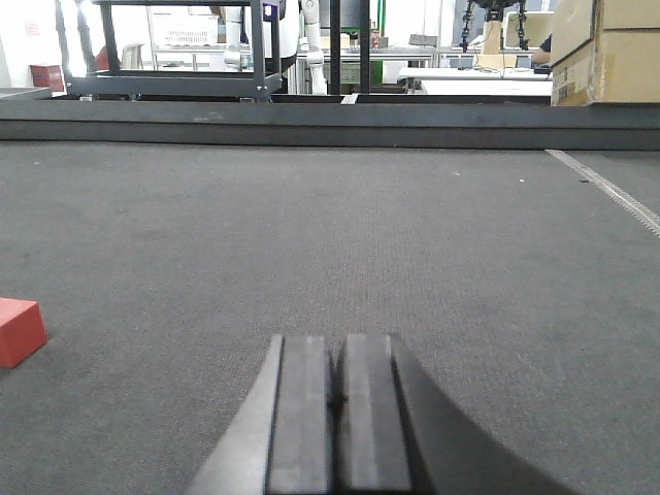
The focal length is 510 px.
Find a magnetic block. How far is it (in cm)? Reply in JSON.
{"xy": [18, 330], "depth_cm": 36.1}
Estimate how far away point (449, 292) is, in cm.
45.5
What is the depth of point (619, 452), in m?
0.28
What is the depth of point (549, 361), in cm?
36.1
